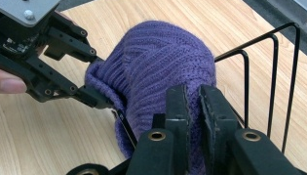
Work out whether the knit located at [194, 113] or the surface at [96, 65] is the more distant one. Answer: It's the surface at [96, 65].
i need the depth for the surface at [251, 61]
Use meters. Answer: About 0.360m from the camera.
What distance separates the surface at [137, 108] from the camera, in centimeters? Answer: Depth: 15.0cm.
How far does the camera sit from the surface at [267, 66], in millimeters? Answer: The camera is 352mm from the surface at [267, 66].
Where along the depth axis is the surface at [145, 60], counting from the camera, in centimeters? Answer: About 15.3cm from the camera.
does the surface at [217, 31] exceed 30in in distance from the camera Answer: No.
